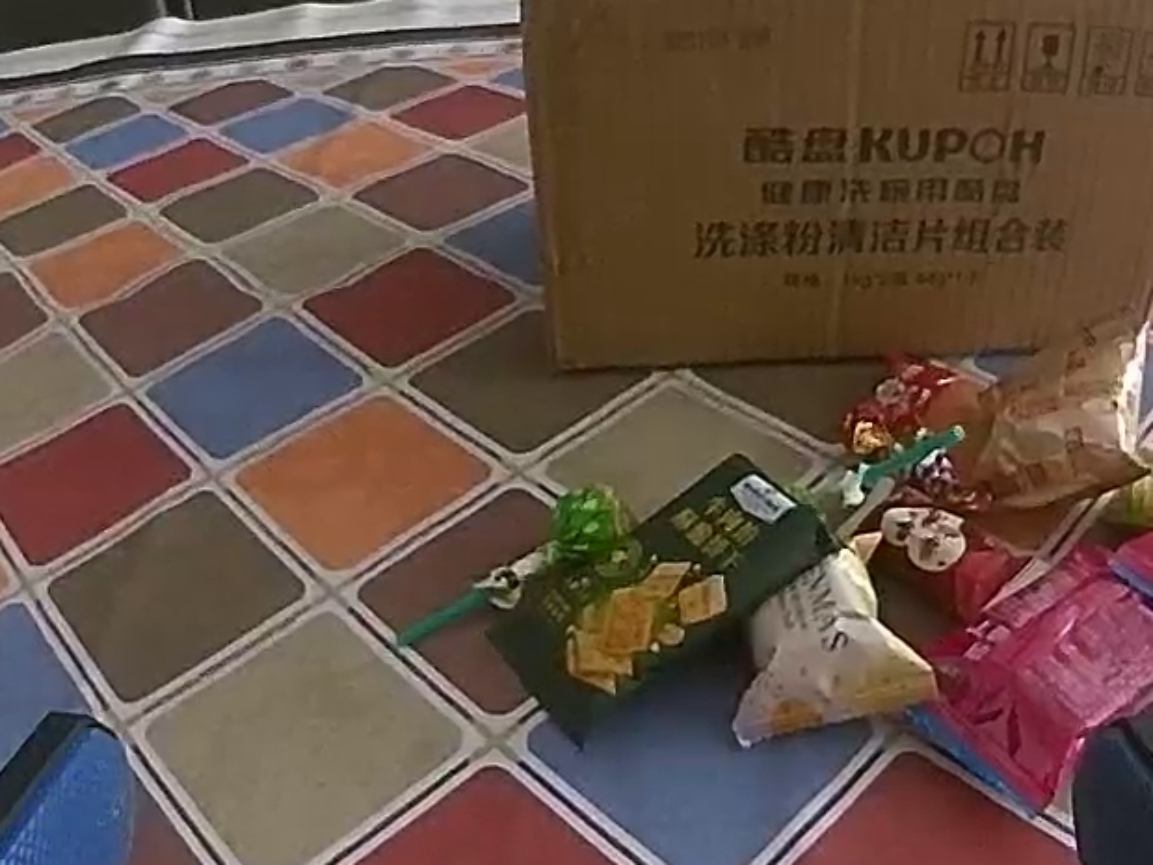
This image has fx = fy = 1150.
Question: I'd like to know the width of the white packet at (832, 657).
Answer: 4.3 cm

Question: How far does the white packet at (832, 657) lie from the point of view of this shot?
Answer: 26.9 cm

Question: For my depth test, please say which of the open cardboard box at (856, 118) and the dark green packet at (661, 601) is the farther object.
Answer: the open cardboard box

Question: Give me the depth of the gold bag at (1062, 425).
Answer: 31.6 cm

